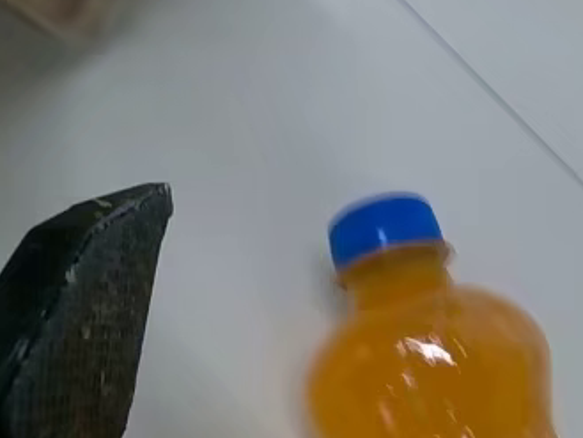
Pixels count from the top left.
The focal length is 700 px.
closer to viewer the spot at pixel 401,254 vs the spot at pixel 94,428 = the spot at pixel 94,428
depth to the spot at pixel 57,61 = 20.0 centimeters
depth of the spot at pixel 406,192 = 22.3 centimeters
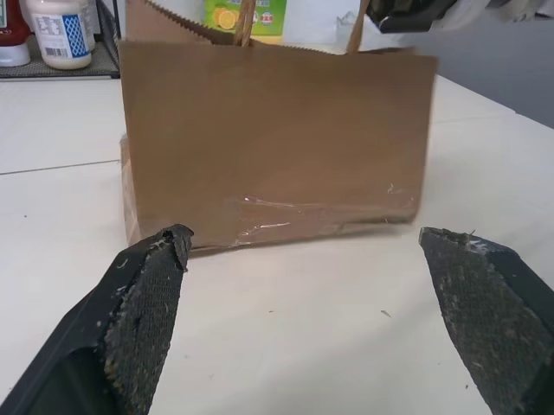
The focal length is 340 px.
closer to viewer the spot at pixel 99,71 vs the spot at pixel 109,297 = the spot at pixel 109,297
depth to the spot at pixel 160,268 = 8.1 centimeters
depth of the spot at pixel 179,145 = 18.4 centimeters
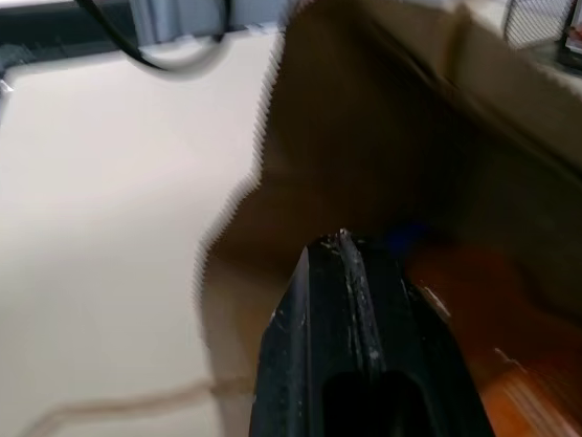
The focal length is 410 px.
closer to viewer the spot at pixel 12,105 vs the spot at pixel 340,287 = the spot at pixel 340,287
depth to the spot at pixel 560,35 = 45.4 centimeters
depth of the spot at pixel 260,423 = 5.9 centimeters
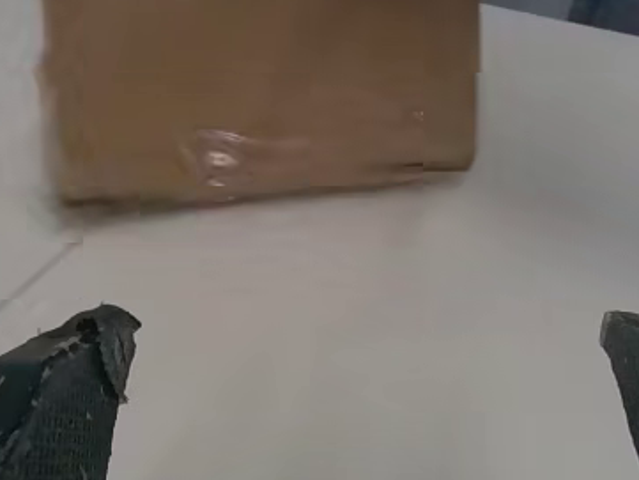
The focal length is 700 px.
depth to the spot at pixel 351,181 = 36.2 centimeters
depth of the spot at pixel 89,80 = 28.4 centimeters
